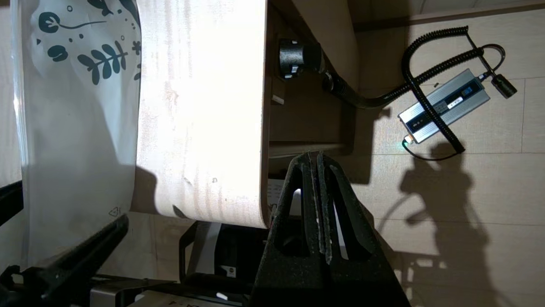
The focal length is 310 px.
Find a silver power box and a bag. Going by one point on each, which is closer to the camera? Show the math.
Silver power box: at (444, 105), depth ~ 85.1 cm
Bag: at (75, 120), depth ~ 23.3 cm
Depths: 23.3 < 85.1
Closer to the camera: bag
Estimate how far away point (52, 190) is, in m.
0.225
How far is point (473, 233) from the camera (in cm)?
89.3
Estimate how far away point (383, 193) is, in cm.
95.4
